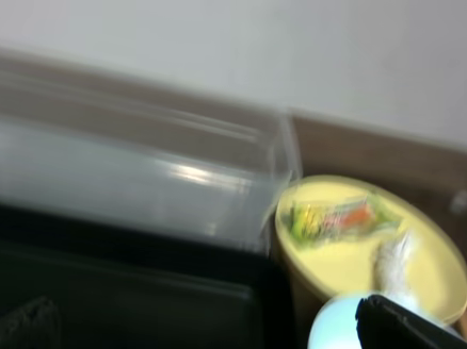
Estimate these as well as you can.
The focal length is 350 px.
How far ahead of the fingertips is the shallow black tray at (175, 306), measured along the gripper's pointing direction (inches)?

The shallow black tray: 5.0 inches.

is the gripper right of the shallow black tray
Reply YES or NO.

YES

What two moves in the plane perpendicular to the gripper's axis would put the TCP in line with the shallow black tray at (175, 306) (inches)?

Go 0.9 inches left and 4.8 inches down.

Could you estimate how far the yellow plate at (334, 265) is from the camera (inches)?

Close to 12.9 inches.

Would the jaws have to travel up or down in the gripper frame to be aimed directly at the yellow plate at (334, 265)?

It's down in the gripper's frame.

